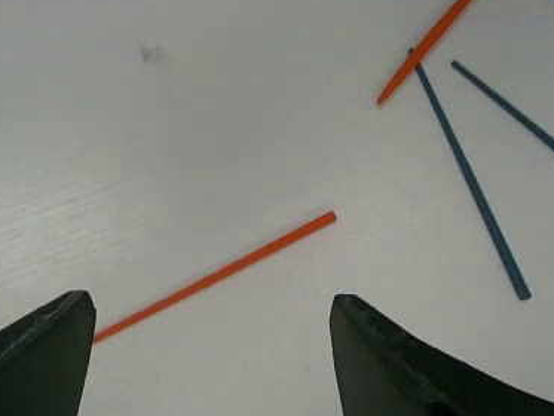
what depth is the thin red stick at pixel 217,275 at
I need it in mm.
Estimated at 362 mm.

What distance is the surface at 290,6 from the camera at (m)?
I'd say 0.407 m.

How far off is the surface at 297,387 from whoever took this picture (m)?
That's 0.359 m.

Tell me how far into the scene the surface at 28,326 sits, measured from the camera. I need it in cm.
About 11.0 cm.

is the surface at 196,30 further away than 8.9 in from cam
yes

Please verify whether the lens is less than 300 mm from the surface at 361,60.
no

